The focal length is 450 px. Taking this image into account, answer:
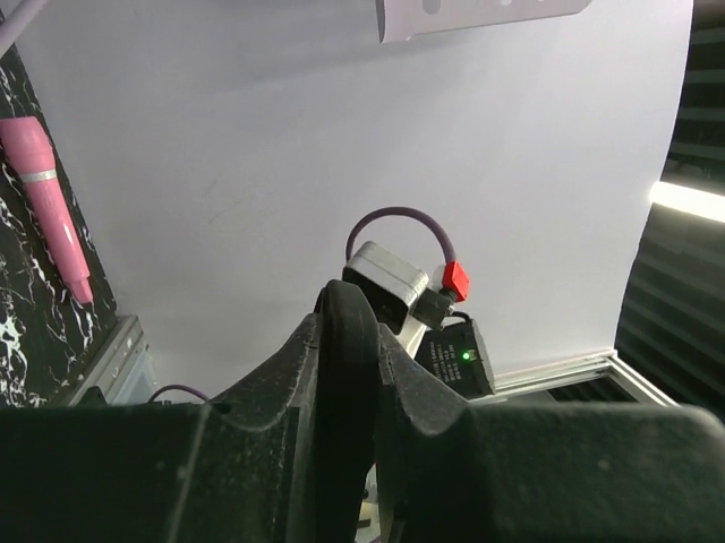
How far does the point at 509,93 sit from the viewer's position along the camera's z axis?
672 mm

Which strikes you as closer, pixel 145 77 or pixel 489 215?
pixel 145 77

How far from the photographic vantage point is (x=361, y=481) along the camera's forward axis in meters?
0.11

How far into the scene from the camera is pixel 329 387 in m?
0.11

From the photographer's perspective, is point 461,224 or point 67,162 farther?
point 461,224

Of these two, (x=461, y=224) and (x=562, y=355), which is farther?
(x=562, y=355)

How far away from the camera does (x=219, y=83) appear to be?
62.7 cm

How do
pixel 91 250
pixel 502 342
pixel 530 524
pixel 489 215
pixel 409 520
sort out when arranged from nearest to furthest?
pixel 530 524 → pixel 409 520 → pixel 91 250 → pixel 489 215 → pixel 502 342

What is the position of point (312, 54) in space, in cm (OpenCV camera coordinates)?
(-6.0, -31.3, 62.6)

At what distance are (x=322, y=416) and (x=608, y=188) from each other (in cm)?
82.4

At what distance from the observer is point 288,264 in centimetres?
75.8

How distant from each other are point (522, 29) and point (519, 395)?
70.7cm

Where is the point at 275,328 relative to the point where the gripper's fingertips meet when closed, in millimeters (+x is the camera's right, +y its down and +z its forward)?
(-142, 80, 666)

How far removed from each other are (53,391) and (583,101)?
33.18 inches

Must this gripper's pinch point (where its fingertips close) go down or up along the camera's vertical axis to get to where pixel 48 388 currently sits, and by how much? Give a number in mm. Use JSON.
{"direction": "down", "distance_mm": 112}

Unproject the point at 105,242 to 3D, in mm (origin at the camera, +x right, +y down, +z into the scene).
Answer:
(-392, -51, 695)

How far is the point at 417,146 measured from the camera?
27.26 inches

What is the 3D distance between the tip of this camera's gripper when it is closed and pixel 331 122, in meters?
0.57

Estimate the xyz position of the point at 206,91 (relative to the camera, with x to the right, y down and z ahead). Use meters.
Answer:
(-0.210, -0.263, 0.629)

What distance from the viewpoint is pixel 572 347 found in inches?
36.94

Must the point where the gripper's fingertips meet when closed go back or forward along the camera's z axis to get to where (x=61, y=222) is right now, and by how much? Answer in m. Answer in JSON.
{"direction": "forward", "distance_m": 0.391}

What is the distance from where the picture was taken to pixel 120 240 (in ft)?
2.29

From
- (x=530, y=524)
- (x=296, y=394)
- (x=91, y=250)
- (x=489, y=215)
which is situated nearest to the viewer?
(x=530, y=524)

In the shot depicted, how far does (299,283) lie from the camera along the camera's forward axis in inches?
30.66

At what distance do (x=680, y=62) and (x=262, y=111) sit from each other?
652 millimetres

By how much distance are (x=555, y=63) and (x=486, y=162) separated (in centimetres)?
17.1

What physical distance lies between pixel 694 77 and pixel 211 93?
7.718 feet
